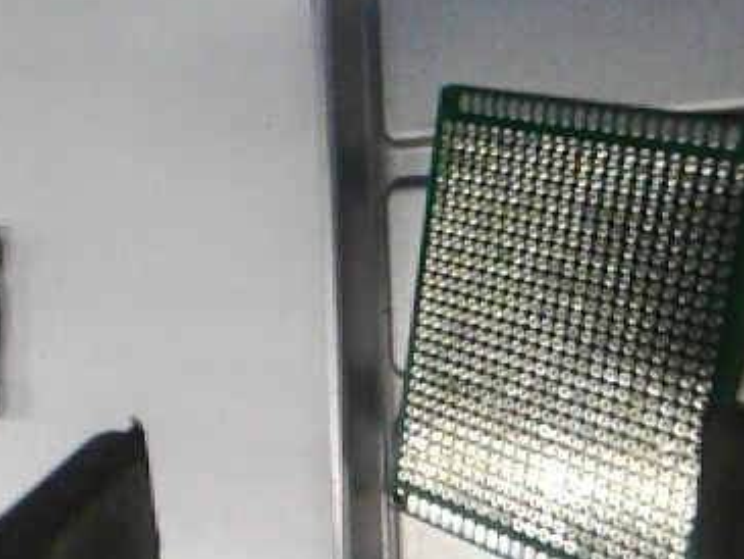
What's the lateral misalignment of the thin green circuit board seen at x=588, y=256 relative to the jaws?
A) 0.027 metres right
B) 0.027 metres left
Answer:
A)
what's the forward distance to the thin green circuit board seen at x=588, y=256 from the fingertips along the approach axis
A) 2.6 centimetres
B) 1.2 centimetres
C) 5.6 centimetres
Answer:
C)
